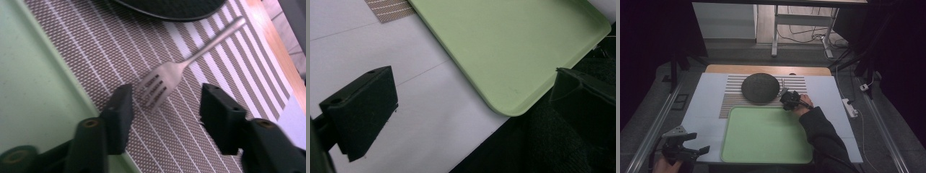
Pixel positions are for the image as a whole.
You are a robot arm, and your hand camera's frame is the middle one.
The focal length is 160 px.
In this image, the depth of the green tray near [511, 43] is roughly 25.1 centimeters.
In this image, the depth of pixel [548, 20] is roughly 30.5 centimeters.
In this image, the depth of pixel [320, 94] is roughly 15.1 centimeters.
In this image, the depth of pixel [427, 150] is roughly 15.7 centimeters.
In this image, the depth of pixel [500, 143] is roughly 21.5 centimeters.
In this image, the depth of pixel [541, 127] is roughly 24.0 centimeters.
